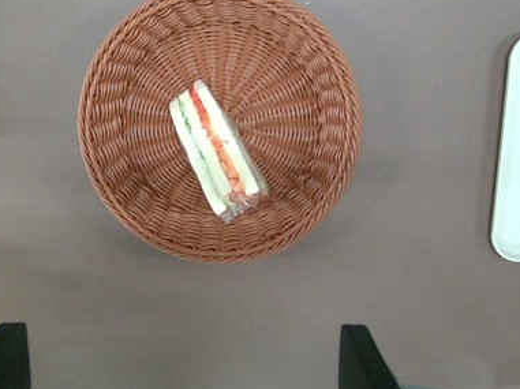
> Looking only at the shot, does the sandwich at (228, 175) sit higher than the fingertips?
Yes.
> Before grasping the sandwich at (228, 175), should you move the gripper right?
Yes.
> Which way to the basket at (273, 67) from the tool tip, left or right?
right
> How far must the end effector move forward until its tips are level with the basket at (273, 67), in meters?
0.430
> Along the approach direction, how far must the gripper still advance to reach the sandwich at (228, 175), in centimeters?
33.8
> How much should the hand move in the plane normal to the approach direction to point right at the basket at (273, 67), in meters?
right by 0.065, up by 0.085
